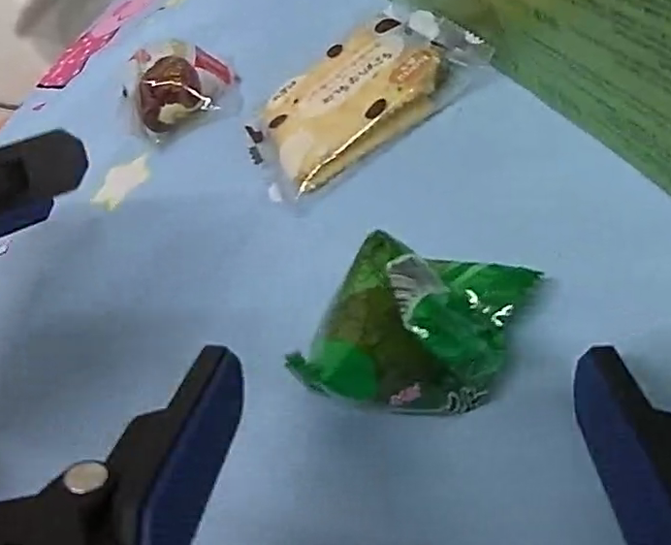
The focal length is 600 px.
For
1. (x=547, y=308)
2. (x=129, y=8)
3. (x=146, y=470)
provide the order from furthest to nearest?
1. (x=129, y=8)
2. (x=547, y=308)
3. (x=146, y=470)

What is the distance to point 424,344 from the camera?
0.121 m

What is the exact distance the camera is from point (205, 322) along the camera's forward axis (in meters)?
0.192

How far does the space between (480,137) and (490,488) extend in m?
0.109

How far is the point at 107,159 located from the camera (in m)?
0.310

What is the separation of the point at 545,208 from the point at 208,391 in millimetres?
101

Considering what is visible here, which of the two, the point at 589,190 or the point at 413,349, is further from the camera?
the point at 589,190

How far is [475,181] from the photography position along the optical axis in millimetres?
170

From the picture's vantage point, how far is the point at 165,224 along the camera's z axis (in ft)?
0.784

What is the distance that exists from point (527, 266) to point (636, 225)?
30 mm

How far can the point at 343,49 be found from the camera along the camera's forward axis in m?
0.223

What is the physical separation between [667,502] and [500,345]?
0.062 meters

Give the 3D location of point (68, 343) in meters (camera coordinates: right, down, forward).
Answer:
(-0.109, 0.031, 0.225)

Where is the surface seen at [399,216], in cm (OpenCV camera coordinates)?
(1.9, -1.7, 17.8)

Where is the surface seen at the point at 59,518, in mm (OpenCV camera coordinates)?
(-39, 35, 72)

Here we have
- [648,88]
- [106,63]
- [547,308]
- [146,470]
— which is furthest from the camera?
[106,63]

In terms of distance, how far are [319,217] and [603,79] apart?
10.0 cm

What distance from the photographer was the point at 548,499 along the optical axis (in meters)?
0.111

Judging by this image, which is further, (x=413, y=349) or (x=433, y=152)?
(x=433, y=152)

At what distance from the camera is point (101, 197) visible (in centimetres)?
28.5

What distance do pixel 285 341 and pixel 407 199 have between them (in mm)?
56

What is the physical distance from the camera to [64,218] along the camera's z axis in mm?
294

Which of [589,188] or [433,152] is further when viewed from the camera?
[433,152]
